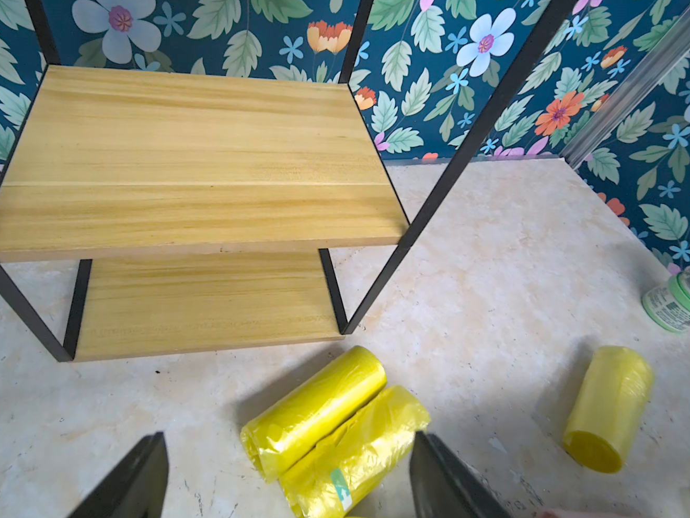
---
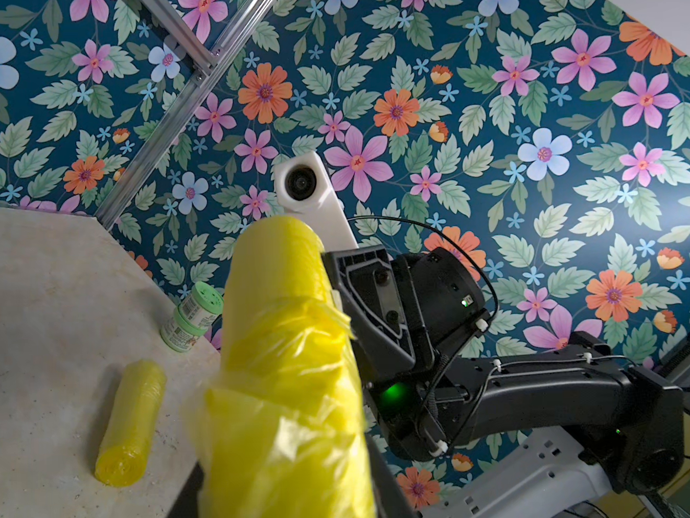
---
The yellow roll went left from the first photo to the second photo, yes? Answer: Yes.
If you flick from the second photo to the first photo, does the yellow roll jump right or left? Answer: Right.
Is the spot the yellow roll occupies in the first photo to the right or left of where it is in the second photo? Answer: Right.
